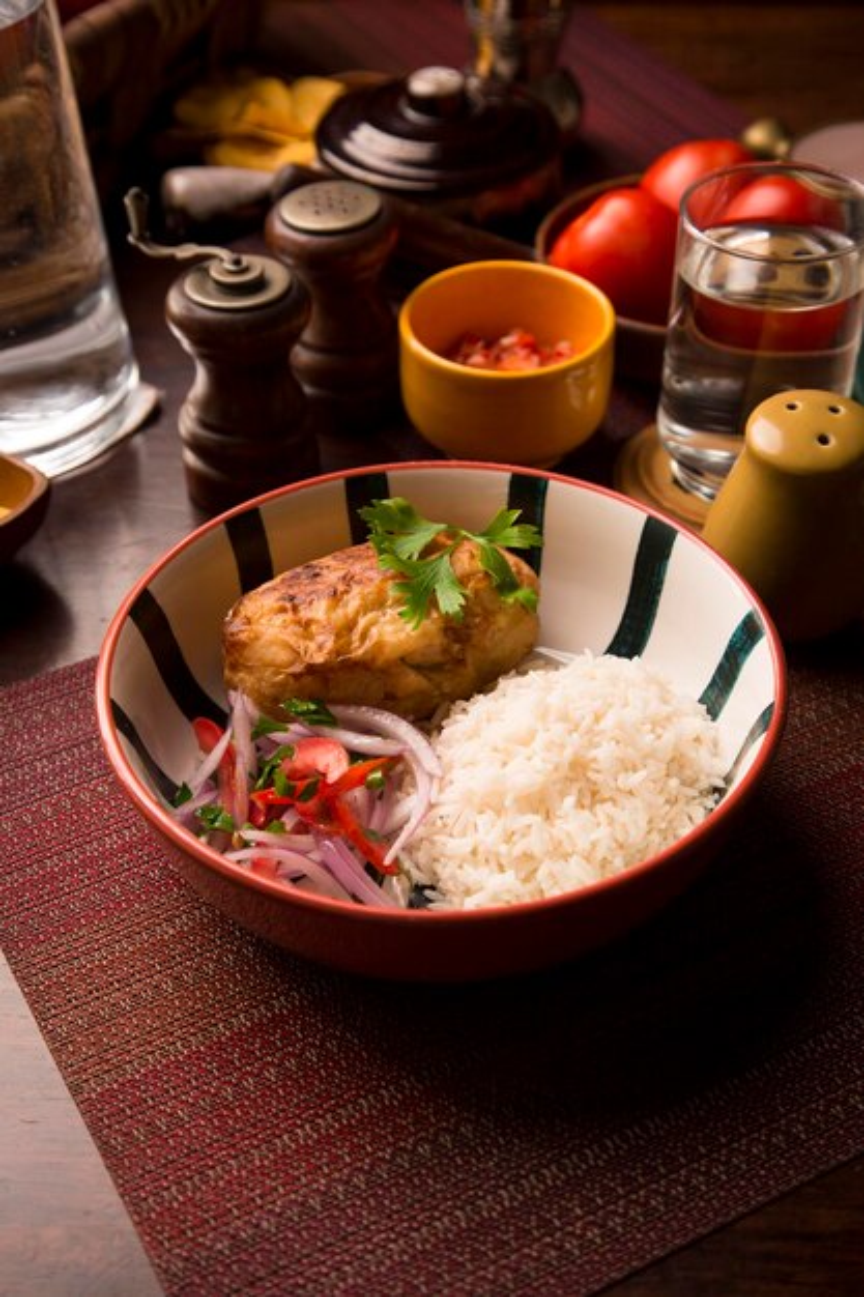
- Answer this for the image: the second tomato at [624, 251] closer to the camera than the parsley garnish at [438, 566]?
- no
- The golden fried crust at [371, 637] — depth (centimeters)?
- Roughly 70.1 cm.
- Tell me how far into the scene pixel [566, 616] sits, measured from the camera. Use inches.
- Depth: 29.9 in.
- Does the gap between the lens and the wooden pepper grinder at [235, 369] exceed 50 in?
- no
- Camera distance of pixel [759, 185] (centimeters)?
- Close to 81.3 cm.
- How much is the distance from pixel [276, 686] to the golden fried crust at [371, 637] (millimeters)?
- About 35 mm.
